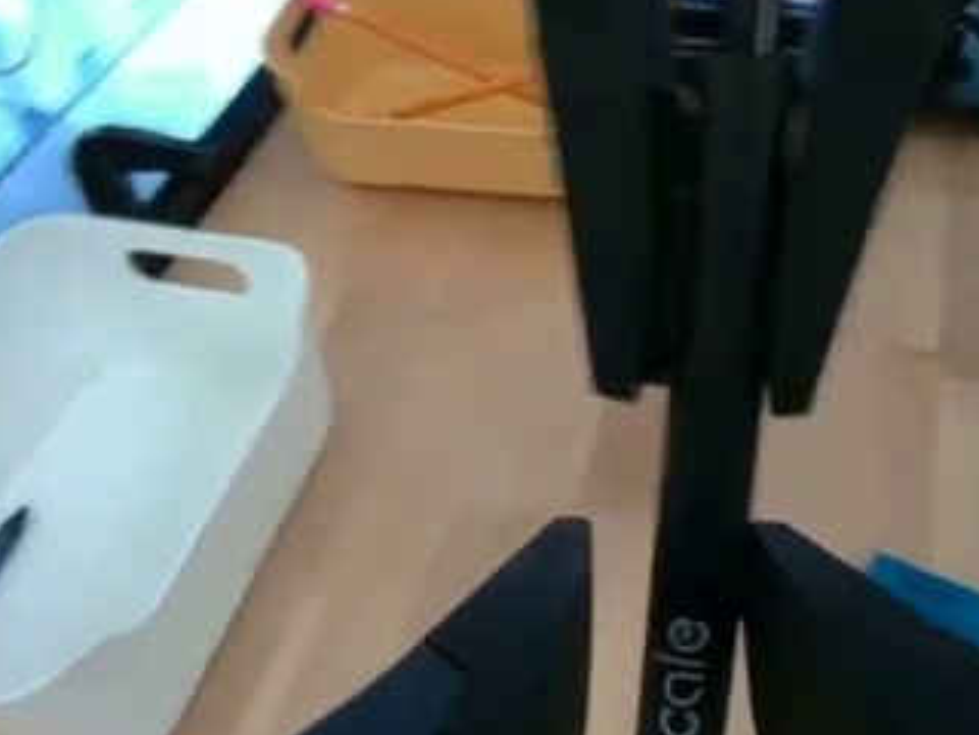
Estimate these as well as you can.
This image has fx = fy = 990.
Ignoring the half of the frame that the wider white bin located at (99, 393) is in, which half remains to look at, left or right? -> Right.
If x were measured leftward from the right edge, which of the wider white bin located at (99, 393) and the image centre would have the higher x, the centre or the object? -> The object.
